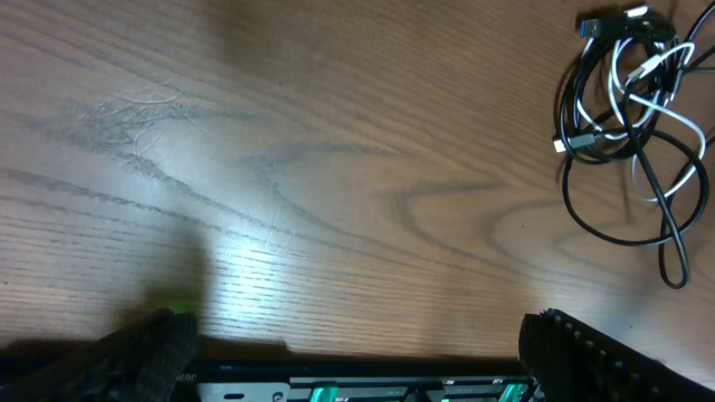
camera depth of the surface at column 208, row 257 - 26.3 centimetres.
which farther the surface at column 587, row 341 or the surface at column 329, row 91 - The surface at column 329, row 91.
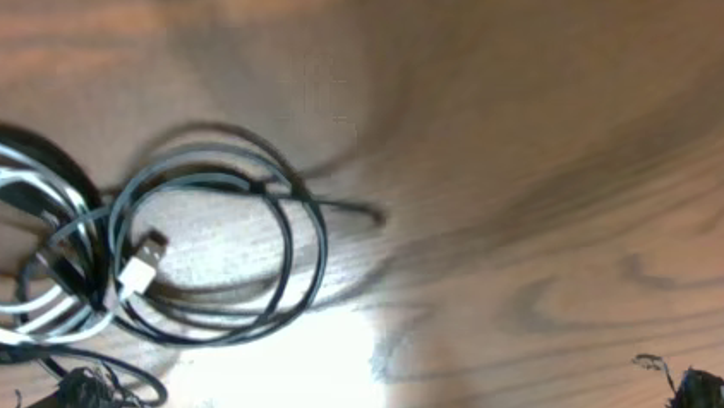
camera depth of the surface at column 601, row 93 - 30.8 centimetres.
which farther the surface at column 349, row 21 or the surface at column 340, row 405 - The surface at column 340, row 405.
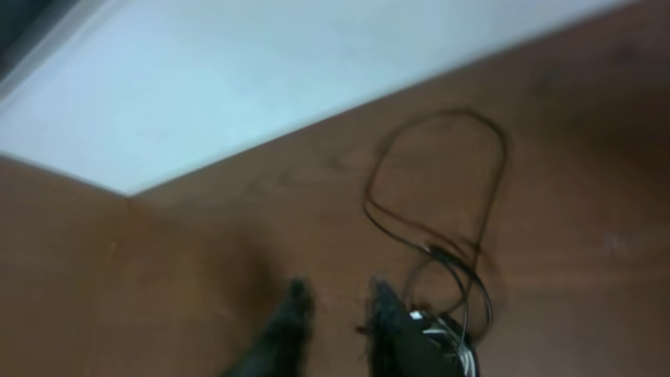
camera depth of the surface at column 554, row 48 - 46.5 centimetres.
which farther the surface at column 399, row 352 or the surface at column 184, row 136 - The surface at column 184, row 136.
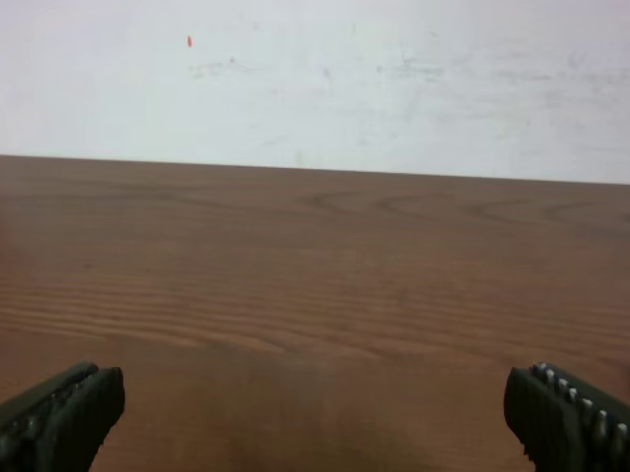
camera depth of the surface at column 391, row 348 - 32.2 centimetres.
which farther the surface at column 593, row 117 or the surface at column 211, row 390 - The surface at column 593, row 117.
